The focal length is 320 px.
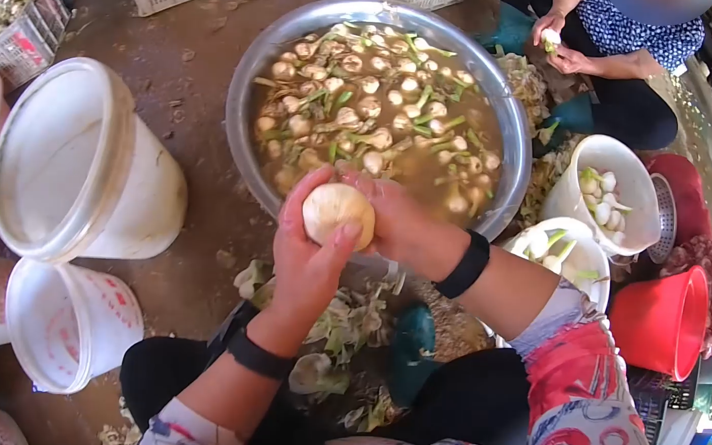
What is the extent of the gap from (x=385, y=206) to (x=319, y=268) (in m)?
0.08

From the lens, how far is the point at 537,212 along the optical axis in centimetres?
74.9

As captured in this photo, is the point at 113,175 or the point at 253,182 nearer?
the point at 113,175

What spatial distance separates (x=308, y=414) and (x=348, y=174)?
0.57 m

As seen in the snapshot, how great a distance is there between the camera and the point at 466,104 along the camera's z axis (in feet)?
2.27

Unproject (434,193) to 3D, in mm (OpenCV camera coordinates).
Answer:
(163, -60, 638)

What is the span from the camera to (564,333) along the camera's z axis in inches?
9.24

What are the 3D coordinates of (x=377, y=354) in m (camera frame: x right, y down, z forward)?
(0.049, 0.300, 0.664)

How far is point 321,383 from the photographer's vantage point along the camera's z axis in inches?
23.96

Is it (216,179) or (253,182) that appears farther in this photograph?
(216,179)

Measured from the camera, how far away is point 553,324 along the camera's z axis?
0.24 m

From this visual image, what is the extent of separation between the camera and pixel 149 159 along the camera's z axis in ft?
1.37

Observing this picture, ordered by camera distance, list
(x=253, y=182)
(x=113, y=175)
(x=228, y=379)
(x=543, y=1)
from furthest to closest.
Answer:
(x=543, y=1) → (x=253, y=182) → (x=113, y=175) → (x=228, y=379)

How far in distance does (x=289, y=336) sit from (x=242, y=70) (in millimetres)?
542

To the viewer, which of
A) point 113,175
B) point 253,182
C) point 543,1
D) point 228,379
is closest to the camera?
point 228,379

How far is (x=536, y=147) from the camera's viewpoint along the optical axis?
0.77 metres

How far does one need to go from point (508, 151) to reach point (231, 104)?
0.62m

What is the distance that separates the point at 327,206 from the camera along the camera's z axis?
24.5 cm

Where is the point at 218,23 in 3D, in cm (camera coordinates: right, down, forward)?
(-42.4, -60.3, 75.0)

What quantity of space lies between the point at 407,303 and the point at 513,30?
0.87 metres

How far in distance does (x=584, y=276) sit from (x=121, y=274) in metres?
1.05

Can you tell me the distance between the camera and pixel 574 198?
0.51 metres
